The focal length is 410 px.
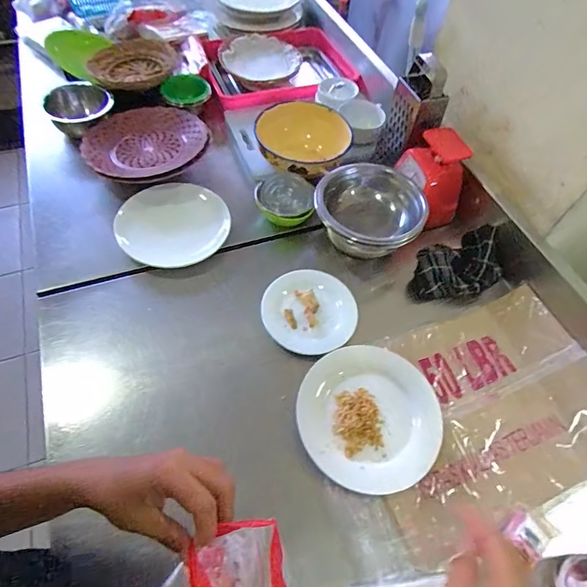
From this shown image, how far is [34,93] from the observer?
1122mm

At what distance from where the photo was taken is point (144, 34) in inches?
37.92

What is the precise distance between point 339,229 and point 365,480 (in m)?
0.371

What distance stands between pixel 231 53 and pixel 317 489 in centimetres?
99.5

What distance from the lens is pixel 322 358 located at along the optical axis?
610mm

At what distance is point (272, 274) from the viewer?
2.326 ft

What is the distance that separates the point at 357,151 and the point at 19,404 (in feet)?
4.736

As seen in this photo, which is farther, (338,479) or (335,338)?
(335,338)

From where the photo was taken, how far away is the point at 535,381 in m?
0.604

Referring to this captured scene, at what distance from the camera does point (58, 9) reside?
1088 millimetres

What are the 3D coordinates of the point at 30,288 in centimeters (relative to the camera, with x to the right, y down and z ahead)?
(-102.4, -2.0, 158.1)

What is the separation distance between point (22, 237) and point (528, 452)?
200.6 centimetres

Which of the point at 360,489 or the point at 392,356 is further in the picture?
the point at 392,356

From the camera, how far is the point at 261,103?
91.7 cm

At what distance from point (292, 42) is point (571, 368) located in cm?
98.8

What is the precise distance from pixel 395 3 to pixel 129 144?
167.5 cm

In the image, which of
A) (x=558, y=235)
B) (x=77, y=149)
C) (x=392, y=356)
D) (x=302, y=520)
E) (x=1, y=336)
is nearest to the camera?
(x=302, y=520)

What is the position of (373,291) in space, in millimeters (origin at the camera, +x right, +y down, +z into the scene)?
(160, -4, 807)

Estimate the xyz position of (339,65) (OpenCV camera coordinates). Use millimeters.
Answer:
(131, -648, 1157)

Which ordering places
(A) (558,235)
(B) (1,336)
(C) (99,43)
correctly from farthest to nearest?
(B) (1,336) → (C) (99,43) → (A) (558,235)

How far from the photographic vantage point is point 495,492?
0.529 m

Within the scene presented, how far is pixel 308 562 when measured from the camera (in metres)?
0.490
